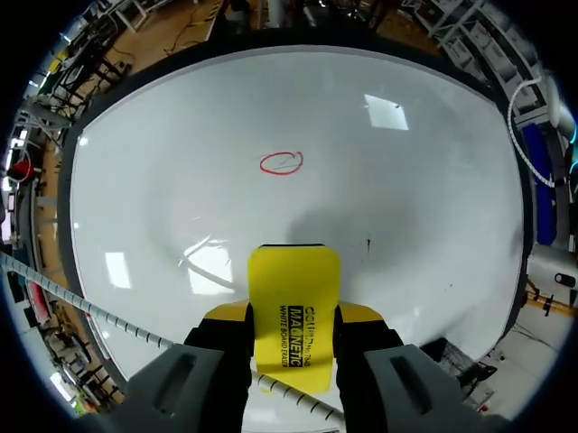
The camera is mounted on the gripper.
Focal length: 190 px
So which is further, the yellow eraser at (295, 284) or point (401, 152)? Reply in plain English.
Point (401, 152) is farther.
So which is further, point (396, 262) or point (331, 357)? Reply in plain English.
Point (396, 262) is farther.
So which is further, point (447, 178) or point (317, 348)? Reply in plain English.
Point (447, 178) is farther.
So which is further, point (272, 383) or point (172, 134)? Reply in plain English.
Point (172, 134) is farther.
